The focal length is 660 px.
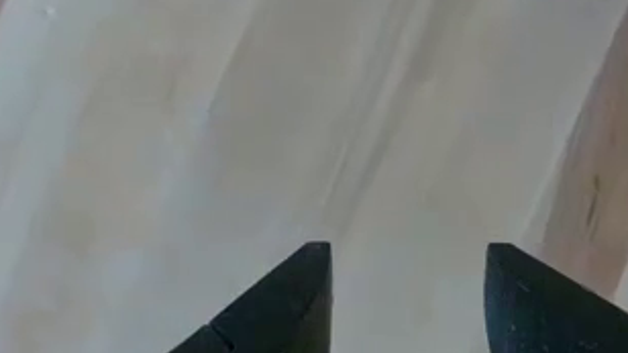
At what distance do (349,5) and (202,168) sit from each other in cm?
8.6

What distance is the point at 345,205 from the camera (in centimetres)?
26.2

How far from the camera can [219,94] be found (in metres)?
0.261

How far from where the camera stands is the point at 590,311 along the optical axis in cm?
7.8

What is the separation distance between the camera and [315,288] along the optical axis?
0.285 feet

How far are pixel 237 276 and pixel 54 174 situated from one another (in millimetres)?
82

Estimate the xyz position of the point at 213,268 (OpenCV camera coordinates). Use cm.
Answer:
(-3.9, 3.6, 26.5)

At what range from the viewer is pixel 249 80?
26.0 centimetres

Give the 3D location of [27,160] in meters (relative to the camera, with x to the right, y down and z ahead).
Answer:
(-0.111, -0.007, 0.265)

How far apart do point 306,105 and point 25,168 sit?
0.113 m

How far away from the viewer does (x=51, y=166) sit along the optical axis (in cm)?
26.4

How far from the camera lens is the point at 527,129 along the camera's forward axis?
0.259m

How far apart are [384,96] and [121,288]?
12.8 centimetres

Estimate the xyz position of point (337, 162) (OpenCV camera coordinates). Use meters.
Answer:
(0.010, -0.006, 0.261)

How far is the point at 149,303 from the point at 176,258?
0.021 m

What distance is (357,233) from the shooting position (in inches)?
10.35

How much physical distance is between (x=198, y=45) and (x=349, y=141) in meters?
0.070

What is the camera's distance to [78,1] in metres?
0.260
